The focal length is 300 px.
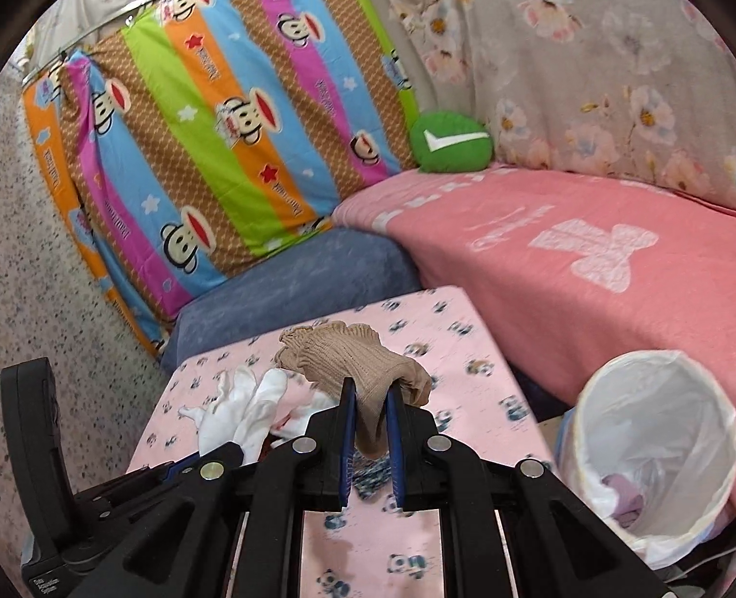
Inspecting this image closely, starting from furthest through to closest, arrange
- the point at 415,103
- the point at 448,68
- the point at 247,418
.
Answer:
the point at 415,103 > the point at 448,68 > the point at 247,418

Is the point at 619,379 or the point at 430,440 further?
the point at 619,379

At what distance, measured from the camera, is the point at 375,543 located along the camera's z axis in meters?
0.209

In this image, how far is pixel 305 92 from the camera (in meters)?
0.835

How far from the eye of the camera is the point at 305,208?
103.7cm

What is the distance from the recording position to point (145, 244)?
0.753m

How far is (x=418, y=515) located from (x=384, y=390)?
0.205 metres

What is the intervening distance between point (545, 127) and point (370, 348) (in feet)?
3.604

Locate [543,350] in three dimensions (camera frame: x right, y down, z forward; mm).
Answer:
(302, 85, 450)

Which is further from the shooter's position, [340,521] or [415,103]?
[415,103]

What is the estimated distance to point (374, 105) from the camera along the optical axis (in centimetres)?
100.4

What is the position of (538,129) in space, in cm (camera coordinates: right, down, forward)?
(60.0, -61.5, 81.4)

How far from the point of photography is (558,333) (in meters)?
0.405

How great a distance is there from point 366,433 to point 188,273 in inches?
38.77

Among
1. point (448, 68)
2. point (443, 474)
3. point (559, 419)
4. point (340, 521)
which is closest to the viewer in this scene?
point (443, 474)

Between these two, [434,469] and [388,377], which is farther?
[388,377]

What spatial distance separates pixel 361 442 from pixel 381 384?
0.029 meters

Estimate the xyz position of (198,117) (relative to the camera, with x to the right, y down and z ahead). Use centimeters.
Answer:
(-53.0, -58.0, 70.3)

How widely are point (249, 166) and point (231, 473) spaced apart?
993 mm

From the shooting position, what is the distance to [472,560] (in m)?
0.038

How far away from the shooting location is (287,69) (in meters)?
0.772

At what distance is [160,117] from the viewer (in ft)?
2.081

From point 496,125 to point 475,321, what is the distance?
95.1cm
